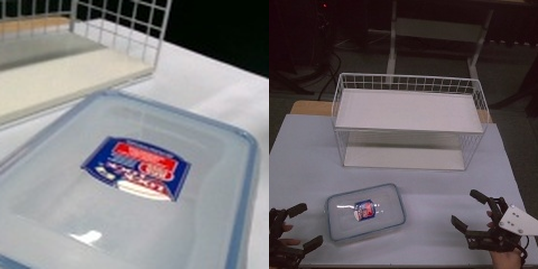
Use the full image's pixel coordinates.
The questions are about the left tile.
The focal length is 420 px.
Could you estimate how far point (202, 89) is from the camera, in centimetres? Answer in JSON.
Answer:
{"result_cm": 55.5}
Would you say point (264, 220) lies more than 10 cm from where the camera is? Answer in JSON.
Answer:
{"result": true}
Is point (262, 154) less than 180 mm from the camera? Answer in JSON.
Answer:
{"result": false}
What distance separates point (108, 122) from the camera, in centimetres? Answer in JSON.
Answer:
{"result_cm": 27.8}
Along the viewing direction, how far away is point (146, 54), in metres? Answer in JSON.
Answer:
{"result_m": 0.650}
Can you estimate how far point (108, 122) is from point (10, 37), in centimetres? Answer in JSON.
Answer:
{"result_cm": 36.5}
